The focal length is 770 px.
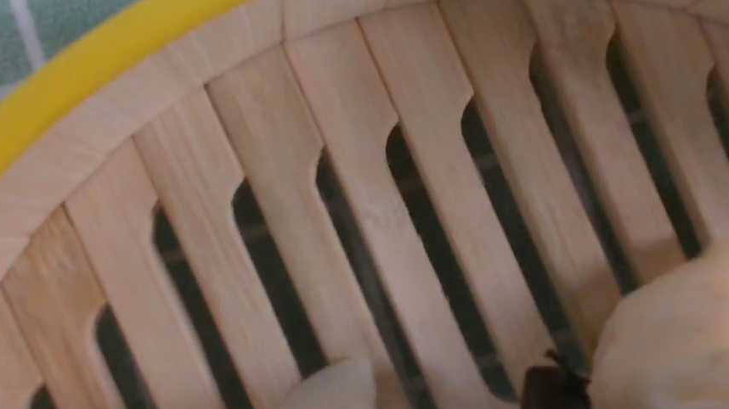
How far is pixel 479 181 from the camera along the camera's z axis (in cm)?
13.9

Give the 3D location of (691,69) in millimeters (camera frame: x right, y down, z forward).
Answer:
(58, -24, 137)

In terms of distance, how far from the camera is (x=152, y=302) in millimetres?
129

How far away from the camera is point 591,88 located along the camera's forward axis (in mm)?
140

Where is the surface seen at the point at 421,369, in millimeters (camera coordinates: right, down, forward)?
(10, 29, 134)

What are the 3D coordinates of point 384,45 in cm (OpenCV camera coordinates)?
(0.4, -2.8, 13.7)

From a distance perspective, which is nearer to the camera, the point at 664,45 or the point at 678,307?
the point at 678,307

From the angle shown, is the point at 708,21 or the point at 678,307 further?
the point at 708,21

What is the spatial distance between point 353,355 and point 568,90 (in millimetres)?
62

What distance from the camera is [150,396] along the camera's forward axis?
5.13 inches

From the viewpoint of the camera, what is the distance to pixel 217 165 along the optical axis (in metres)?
0.131

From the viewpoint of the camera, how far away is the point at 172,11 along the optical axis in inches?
3.70

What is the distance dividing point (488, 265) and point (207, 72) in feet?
0.192

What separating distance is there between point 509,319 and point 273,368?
0.042 m

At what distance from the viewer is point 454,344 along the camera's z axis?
5.28 inches

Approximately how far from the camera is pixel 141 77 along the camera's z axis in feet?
0.358

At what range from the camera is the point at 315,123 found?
136 millimetres

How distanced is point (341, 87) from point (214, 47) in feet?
0.089

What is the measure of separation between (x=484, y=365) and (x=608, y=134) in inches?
1.87
